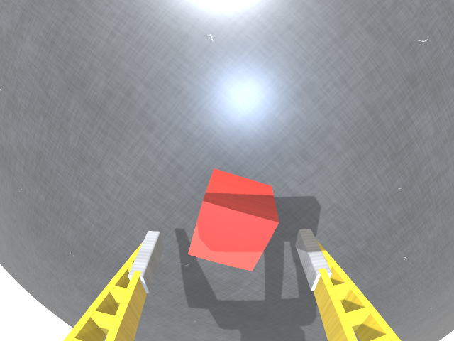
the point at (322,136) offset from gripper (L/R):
5 centimeters to the right
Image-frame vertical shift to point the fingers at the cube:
up
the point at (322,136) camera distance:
12 centimeters
